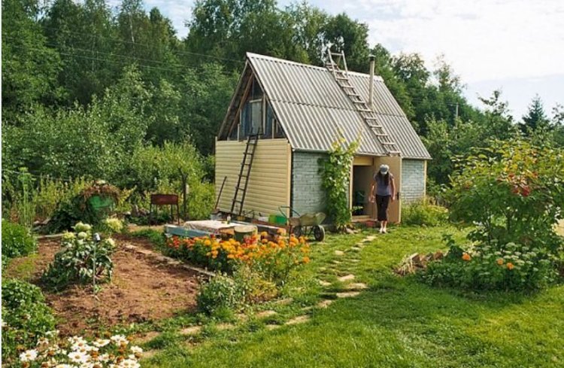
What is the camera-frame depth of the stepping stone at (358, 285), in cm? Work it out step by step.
Opposite edges: (346, 286), (367, 286)
Physical size across the line of sight ≈ 28.0 cm
Apparent size = 367 − 346 = 21 px
Focal length ≈ 490 px
Depth = focal length × physical size ÷ apparent size = 490 × 28.0 ÷ 21 = 653.3 cm
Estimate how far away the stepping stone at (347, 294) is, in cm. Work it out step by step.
Opposite edges: (335, 295), (360, 293)
Physical size across the line of sight ≈ 30.8 cm
Apparent size = √((360 − 335)² + (295 − 293)²) = 25 px
Depth = focal length × physical size ÷ apparent size = 490 × 30.8 ÷ 25 = 603.7 cm
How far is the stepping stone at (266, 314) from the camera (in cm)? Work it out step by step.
Opposite edges: (255, 316), (276, 312)
Physical size across the line of sight ≈ 23.0 cm
Apparent size = √((276 − 255)² + (316 − 312)²) = 21 px
Depth = focal length × physical size ÷ apparent size = 490 × 23.0 ÷ 21 = 536.7 cm
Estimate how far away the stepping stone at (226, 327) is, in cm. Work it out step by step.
Opposite edges: (216, 327), (234, 326)
Physical size across the line of sight ≈ 17.9 cm
Apparent size = √((234 − 216)² + (327 − 326)²) = 18 px
Depth = focal length × physical size ÷ apparent size = 490 × 17.9 ÷ 18 = 487.3 cm
